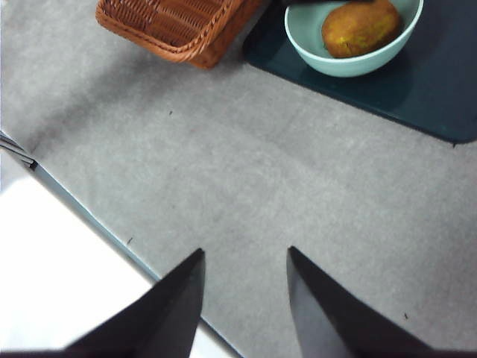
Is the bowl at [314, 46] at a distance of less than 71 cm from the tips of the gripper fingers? yep
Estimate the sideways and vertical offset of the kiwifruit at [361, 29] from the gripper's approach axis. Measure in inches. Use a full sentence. The alignment correction needed for the kiwifruit at [361, 29] in the tool frame is 4.1 in right and 3.4 in up.
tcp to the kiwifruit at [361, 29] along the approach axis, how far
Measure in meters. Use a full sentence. The approach-axis offset between the TCP and the kiwifruit at [361, 29] is 0.228 m.
